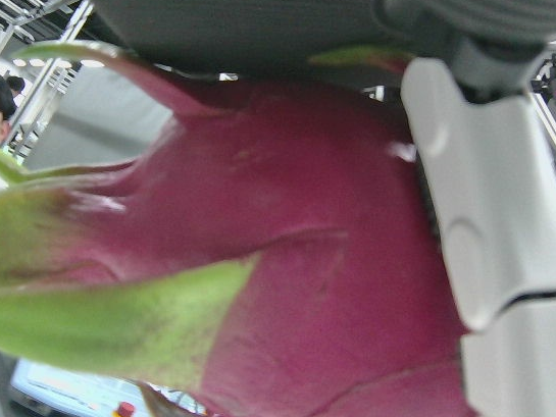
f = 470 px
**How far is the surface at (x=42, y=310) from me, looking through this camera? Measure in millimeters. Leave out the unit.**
98

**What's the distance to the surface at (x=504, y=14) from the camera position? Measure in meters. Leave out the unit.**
0.068

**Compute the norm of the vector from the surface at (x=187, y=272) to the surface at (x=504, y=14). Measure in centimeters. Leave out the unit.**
7.0

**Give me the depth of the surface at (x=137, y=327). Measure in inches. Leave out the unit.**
3.7

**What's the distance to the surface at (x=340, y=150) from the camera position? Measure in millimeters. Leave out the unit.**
94

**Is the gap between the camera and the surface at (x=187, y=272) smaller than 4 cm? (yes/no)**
no

